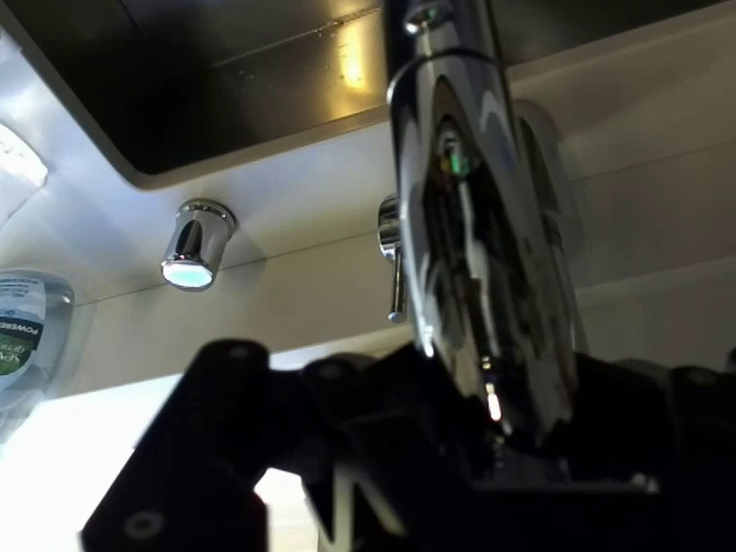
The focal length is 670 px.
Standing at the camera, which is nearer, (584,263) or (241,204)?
(584,263)

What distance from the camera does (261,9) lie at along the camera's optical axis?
1.913 ft

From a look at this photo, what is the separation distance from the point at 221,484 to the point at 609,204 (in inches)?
17.46

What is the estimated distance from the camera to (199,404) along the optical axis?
0.359 ft

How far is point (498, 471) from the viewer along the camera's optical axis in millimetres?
121

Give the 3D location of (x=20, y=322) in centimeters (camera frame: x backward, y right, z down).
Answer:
(-53.2, -28.4, 3.8)

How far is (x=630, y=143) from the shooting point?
1.586 feet

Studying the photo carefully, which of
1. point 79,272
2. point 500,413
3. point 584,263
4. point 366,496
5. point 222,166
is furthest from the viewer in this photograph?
point 79,272

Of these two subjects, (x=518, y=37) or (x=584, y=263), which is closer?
(x=584, y=263)

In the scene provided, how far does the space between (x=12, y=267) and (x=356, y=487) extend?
1.833 feet

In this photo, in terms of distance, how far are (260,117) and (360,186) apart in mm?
118

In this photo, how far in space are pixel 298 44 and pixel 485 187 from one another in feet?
1.659

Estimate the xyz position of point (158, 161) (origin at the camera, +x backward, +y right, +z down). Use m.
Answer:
(-0.528, -0.169, -0.093)

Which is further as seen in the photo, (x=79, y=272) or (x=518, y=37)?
(x=79, y=272)

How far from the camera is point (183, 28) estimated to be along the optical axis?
0.594 metres

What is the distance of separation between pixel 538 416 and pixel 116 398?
48.9 centimetres

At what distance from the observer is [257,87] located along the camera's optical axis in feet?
1.904

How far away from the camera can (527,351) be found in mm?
129

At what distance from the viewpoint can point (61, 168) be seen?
1.604ft

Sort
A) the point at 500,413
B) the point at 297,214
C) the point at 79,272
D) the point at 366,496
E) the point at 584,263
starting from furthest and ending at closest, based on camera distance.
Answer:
the point at 79,272, the point at 297,214, the point at 584,263, the point at 500,413, the point at 366,496

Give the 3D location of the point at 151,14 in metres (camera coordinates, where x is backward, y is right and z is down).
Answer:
(-0.583, -0.194, -0.234)

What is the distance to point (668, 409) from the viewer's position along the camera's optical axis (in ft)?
0.361

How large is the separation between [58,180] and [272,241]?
17.1cm
